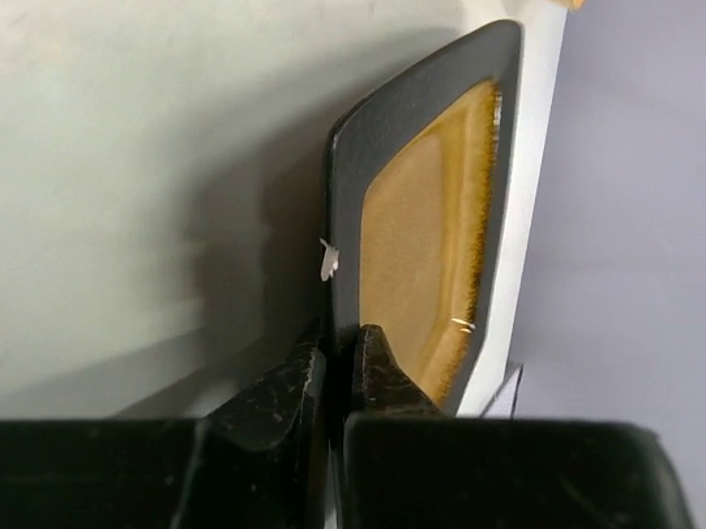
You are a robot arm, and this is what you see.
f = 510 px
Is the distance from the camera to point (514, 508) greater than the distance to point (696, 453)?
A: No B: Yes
A
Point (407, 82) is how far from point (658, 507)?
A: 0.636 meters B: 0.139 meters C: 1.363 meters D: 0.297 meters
B
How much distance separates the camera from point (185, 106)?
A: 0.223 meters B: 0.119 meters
B
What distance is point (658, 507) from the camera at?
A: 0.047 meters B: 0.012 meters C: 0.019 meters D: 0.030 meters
D
